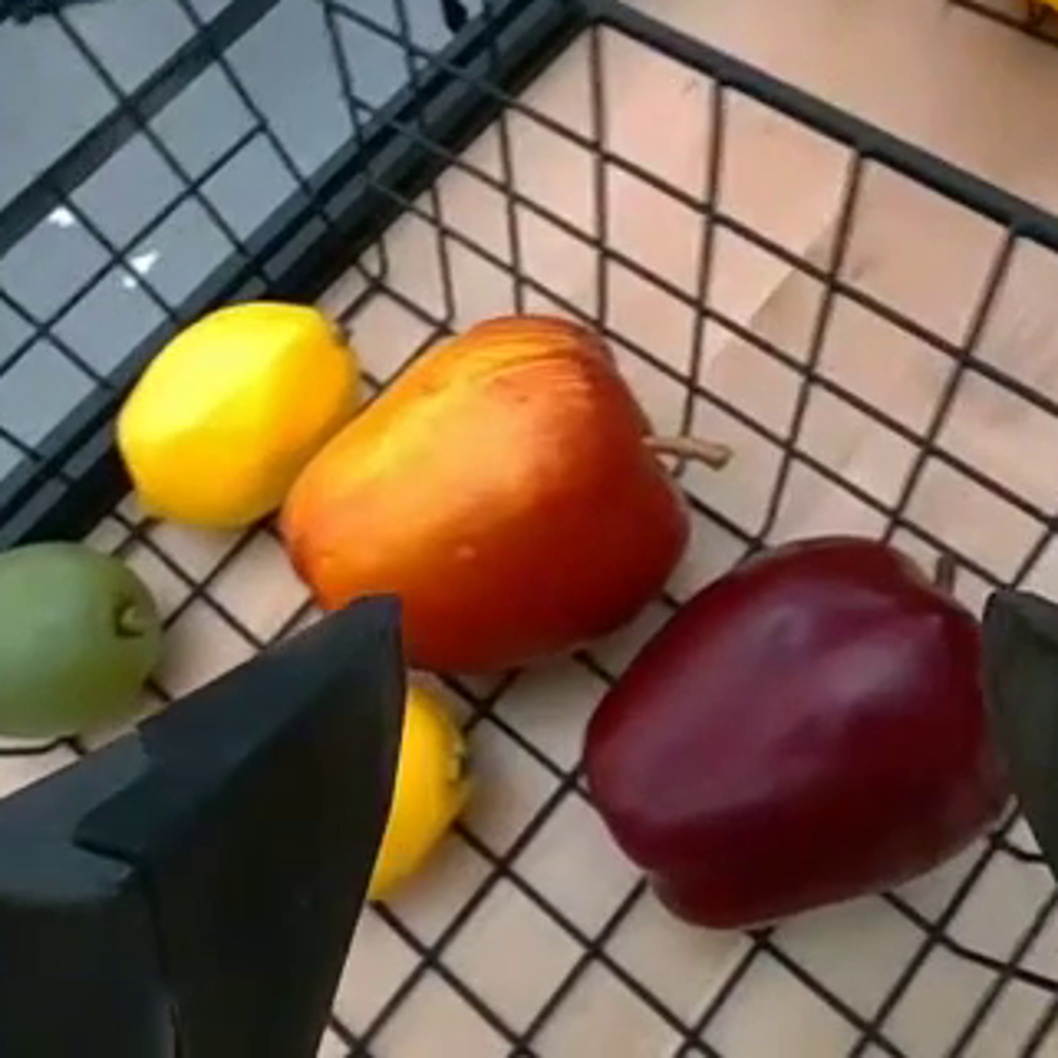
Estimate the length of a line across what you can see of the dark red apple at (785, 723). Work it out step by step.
Physical span ≈ 6.5 cm
Edges: (739, 565), (838, 900)
Span in pixels = sqrt((838 - 739)^2 + (900 - 565)^2) = 349 px
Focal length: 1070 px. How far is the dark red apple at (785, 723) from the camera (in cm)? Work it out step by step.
Distance = focal length * physical span / span in pixels = 1070 * 6.5 / 349 = 19.9 cm
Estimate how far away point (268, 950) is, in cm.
7.5
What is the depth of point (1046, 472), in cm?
27.0
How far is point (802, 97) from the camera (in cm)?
17.5
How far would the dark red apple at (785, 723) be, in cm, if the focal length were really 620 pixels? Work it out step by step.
Distance = focal length * physical span / span in pixels = 620 * 6.5 / 349 = 11.5 cm
